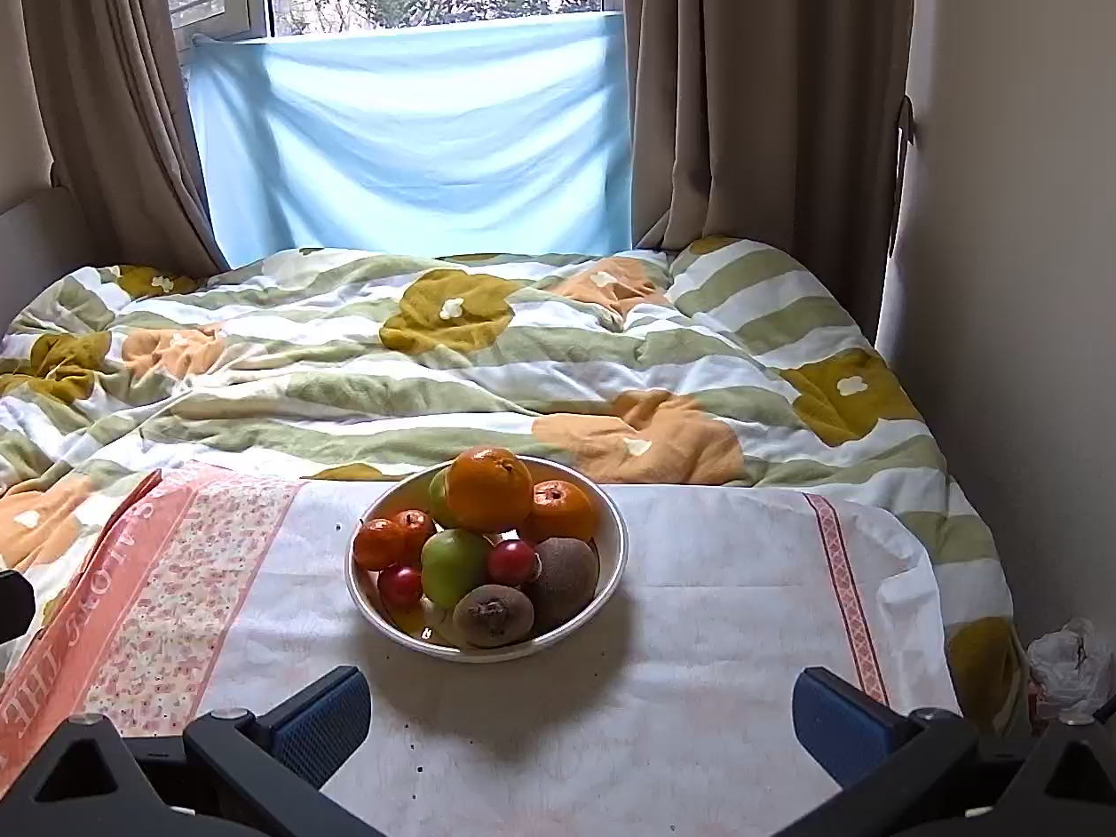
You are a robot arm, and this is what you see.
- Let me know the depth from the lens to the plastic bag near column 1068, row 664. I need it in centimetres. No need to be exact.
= 68
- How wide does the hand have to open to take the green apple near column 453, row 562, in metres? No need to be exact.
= 0.04
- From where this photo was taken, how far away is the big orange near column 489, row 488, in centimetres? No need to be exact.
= 42
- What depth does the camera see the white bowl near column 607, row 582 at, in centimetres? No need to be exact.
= 45
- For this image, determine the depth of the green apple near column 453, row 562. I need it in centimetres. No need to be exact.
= 42
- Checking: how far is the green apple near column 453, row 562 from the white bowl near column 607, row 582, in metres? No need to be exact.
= 0.10
